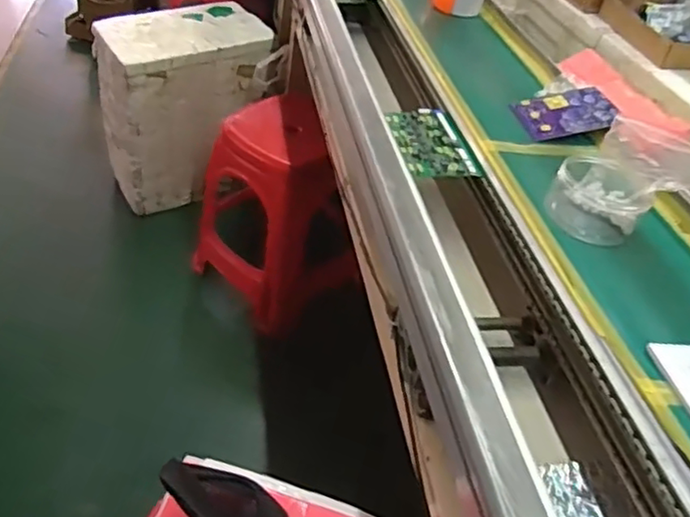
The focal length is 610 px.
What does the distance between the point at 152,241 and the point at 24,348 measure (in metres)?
0.433

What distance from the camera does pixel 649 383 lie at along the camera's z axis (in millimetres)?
594

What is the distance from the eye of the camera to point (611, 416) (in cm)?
60.1

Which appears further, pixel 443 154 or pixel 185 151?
pixel 185 151

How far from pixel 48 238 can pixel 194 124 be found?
0.517 meters

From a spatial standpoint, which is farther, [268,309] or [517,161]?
[268,309]

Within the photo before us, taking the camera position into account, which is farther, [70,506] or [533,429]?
[70,506]

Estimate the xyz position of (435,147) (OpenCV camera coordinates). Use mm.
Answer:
(119, -152, 852)

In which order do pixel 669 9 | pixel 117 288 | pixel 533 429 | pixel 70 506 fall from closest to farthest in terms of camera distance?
pixel 533 429
pixel 669 9
pixel 70 506
pixel 117 288

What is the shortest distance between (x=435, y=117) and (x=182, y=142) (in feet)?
3.074

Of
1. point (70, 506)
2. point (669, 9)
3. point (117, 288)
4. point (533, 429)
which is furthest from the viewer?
point (117, 288)

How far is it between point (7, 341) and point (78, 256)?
29.2 cm

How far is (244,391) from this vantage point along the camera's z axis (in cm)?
140.6

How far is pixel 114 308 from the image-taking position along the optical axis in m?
1.583

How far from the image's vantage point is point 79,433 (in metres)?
1.266

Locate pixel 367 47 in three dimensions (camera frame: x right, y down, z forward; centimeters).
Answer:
(4.7, -45.8, 131.3)

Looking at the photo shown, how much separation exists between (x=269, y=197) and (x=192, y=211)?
492 mm

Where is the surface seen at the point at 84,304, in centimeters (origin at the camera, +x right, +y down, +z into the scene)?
(-70.2, 12.6, 159.2)

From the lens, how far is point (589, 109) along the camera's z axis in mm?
912

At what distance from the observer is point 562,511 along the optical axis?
2.047 ft

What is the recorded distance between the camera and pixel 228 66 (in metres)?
1.531

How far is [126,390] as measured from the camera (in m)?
1.329

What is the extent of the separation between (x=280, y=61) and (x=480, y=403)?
1239 millimetres
